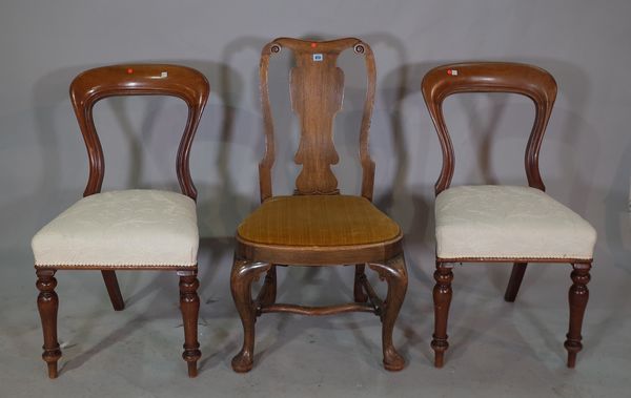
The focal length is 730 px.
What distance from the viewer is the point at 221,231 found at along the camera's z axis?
3.34 metres

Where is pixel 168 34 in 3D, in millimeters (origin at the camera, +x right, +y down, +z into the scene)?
(-626, -705, 3115)

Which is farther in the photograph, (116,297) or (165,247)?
(116,297)

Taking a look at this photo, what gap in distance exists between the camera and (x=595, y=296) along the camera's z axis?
315 cm

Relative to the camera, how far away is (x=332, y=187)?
9.45 ft

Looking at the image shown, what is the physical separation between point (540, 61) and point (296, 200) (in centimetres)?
129

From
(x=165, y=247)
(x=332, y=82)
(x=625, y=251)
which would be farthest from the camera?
(x=625, y=251)

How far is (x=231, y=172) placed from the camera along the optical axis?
3.28m

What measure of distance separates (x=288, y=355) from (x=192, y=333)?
15.7 inches

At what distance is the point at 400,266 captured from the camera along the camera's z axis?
2.40 meters

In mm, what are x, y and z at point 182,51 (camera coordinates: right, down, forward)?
(-571, -632, 3133)

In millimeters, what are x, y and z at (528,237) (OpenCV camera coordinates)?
(703, 128, 2408)

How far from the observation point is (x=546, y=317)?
2.96 metres

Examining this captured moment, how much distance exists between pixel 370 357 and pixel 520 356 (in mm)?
543

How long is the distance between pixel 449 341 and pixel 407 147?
0.93m

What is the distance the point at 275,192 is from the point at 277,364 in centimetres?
93

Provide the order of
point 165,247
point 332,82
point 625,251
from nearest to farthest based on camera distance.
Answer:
point 165,247, point 332,82, point 625,251

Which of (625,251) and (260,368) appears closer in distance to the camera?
(260,368)

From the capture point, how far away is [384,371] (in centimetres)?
255

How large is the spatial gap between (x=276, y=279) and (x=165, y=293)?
1.71 feet

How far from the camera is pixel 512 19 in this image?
10.3ft

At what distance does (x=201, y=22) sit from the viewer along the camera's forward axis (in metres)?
3.11

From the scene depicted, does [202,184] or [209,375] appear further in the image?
[202,184]
